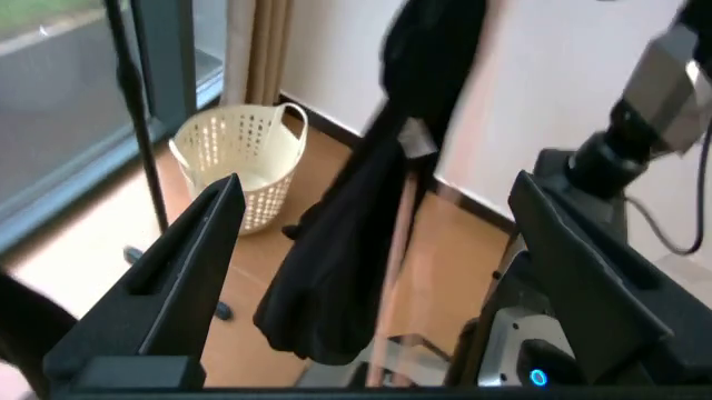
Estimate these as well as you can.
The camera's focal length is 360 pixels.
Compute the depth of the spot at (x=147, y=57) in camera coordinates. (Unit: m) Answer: 1.25 m, roughly.
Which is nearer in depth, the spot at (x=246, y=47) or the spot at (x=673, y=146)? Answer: The closer one is the spot at (x=673, y=146).
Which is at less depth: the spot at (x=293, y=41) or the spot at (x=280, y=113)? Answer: The spot at (x=280, y=113) is in front.
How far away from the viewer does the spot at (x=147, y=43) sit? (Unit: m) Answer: The depth is 1.20 m.
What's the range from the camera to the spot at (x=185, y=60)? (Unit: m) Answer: That's 1.23 m.
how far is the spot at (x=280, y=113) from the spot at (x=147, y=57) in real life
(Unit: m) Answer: They're about 0.50 m apart.
